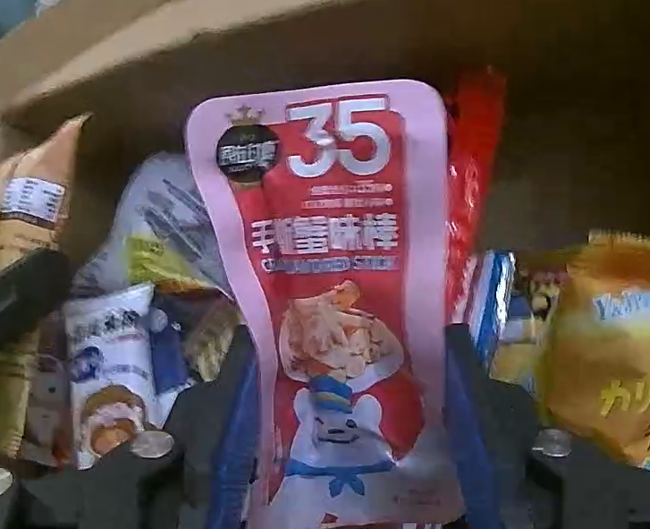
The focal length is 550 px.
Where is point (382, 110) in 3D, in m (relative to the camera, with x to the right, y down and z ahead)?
(0.012, -0.033, 0.116)

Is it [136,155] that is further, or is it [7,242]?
[136,155]

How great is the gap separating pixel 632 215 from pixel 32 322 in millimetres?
220

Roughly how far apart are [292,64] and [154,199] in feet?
0.277

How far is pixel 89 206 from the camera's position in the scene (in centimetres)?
27.5

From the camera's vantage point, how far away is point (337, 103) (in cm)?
11.7

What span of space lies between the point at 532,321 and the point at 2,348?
0.159 meters

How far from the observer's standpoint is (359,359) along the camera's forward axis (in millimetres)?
127

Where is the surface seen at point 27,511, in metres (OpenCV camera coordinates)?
(-0.045, 0.039, 0.069)

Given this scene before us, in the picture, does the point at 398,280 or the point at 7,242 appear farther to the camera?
the point at 7,242

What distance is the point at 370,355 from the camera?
127mm

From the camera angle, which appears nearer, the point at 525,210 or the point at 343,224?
the point at 343,224

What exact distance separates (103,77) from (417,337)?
6.17 inches

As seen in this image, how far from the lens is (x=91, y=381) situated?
188 millimetres

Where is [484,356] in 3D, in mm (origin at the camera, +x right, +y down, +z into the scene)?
(50, 30, 169)

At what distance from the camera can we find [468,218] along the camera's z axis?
15.4 centimetres

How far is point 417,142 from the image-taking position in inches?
4.58

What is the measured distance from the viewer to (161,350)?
0.198 m

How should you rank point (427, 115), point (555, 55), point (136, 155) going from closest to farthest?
point (427, 115) < point (555, 55) < point (136, 155)

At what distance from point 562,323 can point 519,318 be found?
0.058 m

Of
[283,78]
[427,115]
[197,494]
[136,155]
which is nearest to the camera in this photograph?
[197,494]

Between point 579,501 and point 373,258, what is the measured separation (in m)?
0.071

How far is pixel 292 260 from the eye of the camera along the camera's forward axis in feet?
0.412
